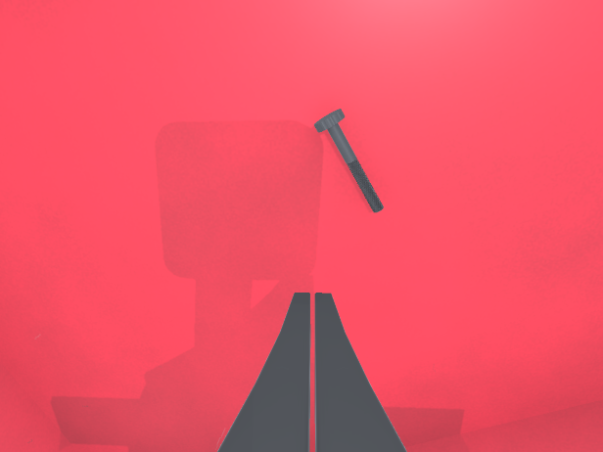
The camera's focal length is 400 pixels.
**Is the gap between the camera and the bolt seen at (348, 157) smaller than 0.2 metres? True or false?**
True.

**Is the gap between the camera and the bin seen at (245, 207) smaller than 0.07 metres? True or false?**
False.

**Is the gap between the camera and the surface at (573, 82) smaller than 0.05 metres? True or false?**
False.

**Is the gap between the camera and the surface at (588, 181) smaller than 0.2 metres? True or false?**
True.

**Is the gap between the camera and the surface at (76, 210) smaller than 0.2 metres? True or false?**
True.

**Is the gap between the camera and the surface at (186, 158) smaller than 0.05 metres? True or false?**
False.

